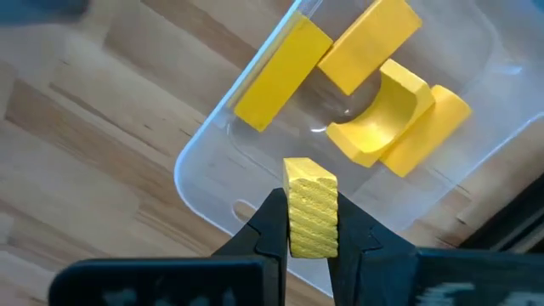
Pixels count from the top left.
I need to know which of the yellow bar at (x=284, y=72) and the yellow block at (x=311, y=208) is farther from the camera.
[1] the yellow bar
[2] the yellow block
1
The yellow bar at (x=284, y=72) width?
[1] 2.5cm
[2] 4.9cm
1
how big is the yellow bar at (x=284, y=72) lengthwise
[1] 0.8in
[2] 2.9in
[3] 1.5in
2
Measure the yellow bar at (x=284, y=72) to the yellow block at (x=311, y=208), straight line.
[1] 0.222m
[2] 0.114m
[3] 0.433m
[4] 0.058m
2
